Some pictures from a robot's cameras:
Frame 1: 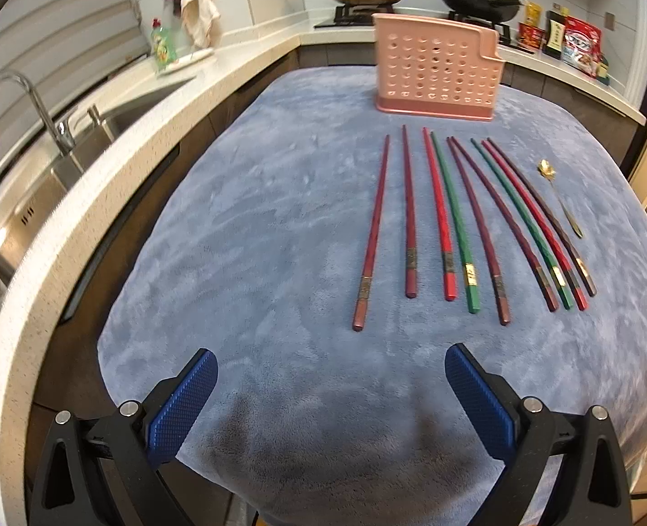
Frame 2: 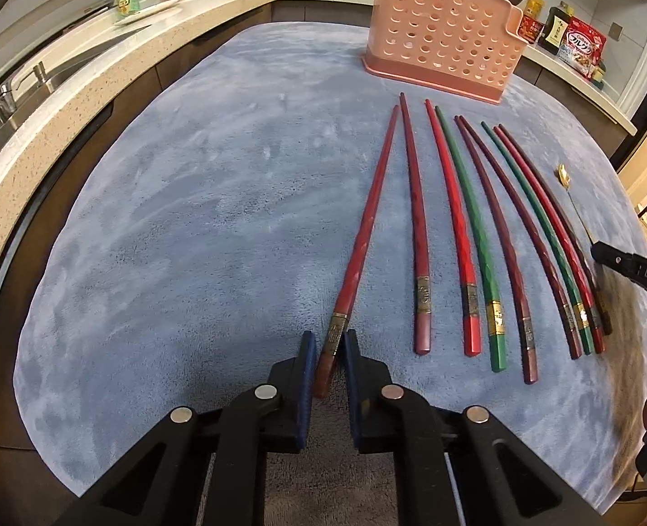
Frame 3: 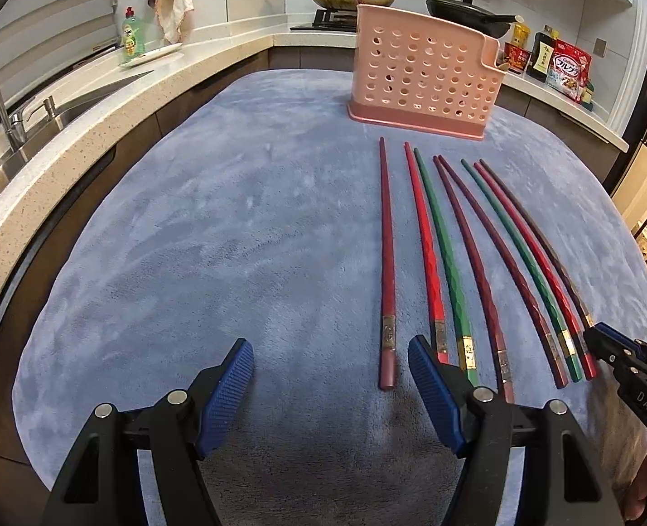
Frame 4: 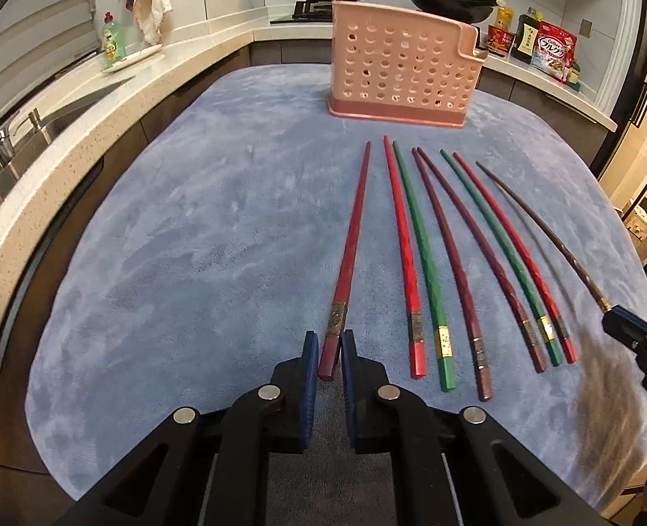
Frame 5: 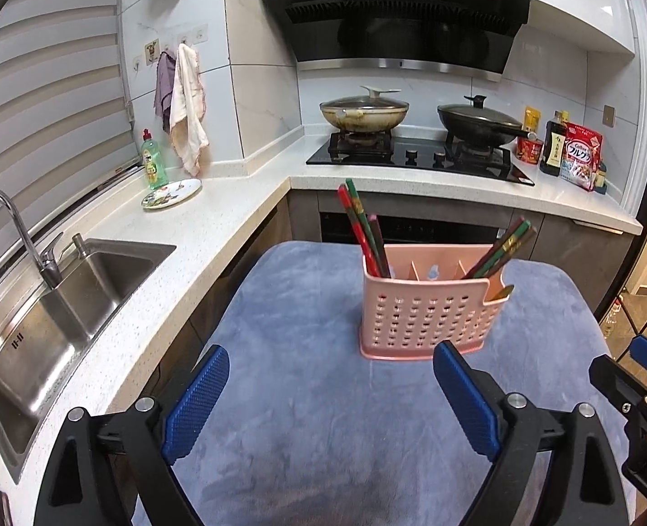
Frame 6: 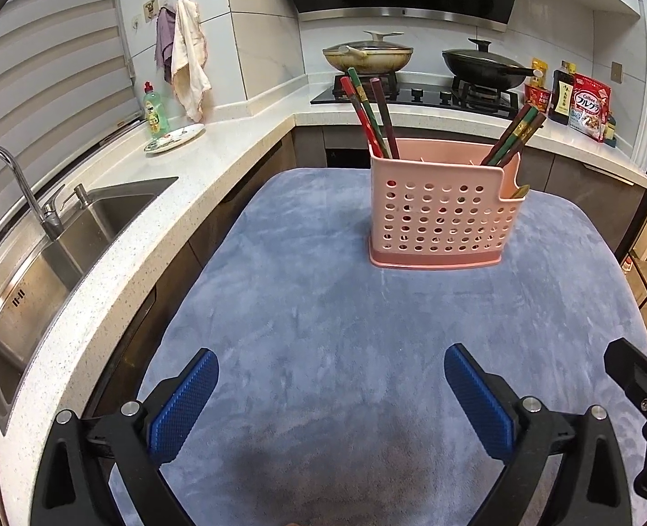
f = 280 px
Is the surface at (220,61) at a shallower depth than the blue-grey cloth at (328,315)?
No.
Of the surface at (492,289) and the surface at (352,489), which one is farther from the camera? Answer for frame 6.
I think the surface at (492,289).
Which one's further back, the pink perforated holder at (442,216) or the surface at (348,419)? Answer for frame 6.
The pink perforated holder at (442,216), it's more distant.
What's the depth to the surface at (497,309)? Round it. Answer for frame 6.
Estimated at 28cm.
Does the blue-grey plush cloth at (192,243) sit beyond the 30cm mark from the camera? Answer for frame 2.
No.
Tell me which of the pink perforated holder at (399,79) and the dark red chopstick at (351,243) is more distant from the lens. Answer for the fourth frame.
The pink perforated holder sits farther back.
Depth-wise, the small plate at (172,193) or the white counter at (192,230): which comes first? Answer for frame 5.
The white counter, it seems.
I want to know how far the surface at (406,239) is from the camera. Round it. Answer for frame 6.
Somewhere near 31cm.
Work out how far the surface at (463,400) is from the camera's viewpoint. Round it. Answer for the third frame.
It's about 7cm away.
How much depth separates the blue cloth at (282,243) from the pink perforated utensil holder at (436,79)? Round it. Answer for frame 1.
I'd say 6cm.
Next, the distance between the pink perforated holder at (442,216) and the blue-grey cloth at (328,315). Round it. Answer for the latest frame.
That's roughly 16cm.
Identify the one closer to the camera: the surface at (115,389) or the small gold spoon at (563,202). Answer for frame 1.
The surface at (115,389) sits closer.
